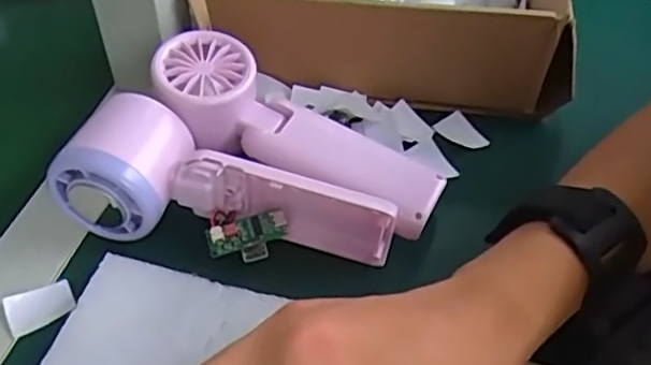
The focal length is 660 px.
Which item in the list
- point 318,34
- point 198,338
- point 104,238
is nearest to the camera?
point 198,338

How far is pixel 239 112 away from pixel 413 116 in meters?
0.110

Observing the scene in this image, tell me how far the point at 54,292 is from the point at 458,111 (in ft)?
0.813

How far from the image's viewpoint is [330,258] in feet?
1.109

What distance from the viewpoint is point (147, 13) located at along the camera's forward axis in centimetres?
37.0

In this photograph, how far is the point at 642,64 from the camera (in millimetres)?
696

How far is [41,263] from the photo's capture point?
0.326 m

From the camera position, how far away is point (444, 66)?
38.4cm

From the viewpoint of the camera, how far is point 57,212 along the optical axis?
13.30 inches

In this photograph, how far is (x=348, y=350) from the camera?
0.699 ft

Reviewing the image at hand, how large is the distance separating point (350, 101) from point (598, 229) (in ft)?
0.585

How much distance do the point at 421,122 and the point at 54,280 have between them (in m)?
0.221

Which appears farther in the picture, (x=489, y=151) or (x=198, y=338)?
(x=489, y=151)

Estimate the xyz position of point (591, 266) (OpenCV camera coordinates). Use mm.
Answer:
(107, 34, 265)

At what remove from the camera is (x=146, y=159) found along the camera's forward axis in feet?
1.143

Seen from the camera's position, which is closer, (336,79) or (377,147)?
(377,147)

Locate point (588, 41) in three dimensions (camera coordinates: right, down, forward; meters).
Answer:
(0.264, -0.142, 0.665)

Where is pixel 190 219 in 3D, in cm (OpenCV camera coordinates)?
(-6.9, 1.9, 33.7)

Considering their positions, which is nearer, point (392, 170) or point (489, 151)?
point (392, 170)

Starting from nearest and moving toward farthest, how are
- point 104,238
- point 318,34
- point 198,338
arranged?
point 198,338, point 104,238, point 318,34

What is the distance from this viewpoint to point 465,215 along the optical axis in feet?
1.168

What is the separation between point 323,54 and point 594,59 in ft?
1.353
